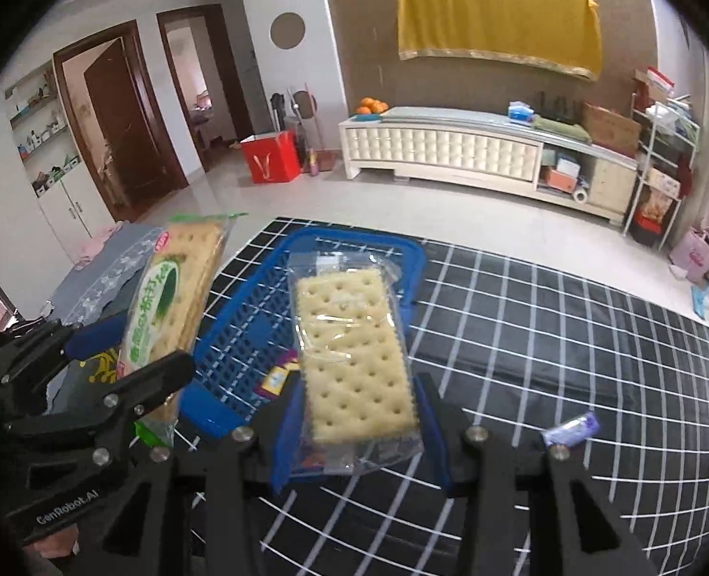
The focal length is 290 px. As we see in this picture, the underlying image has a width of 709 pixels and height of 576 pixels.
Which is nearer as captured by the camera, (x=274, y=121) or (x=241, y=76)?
(x=274, y=121)

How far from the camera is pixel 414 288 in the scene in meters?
0.26

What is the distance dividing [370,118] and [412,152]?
31.6 centimetres

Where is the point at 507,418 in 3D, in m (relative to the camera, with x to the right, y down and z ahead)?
(0.171, 0.143, 0.268)

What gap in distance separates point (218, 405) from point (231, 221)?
20.7cm

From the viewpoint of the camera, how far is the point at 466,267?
44.4 cm

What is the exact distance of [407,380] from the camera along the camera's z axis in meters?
0.10

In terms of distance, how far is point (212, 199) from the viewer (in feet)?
6.61

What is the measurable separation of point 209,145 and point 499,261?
4.65 meters

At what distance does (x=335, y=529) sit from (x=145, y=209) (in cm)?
323.0

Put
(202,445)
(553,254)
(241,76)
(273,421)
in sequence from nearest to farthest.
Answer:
(273,421)
(202,445)
(553,254)
(241,76)

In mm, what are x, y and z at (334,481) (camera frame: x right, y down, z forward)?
(-22, 199, 251)

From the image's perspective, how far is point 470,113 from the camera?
1.32 meters

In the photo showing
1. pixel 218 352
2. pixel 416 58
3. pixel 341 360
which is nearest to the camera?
pixel 341 360

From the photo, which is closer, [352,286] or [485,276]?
[352,286]

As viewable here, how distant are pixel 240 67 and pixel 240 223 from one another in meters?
2.42

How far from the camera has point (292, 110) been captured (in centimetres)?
179.3

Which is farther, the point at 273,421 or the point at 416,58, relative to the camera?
the point at 416,58

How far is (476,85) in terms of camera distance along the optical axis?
4.205ft

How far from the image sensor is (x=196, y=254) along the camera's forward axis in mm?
129

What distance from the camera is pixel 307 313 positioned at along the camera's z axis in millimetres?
123

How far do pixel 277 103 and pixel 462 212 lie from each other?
1510 millimetres

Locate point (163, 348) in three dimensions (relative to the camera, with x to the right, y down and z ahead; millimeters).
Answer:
(-91, 28, 114)
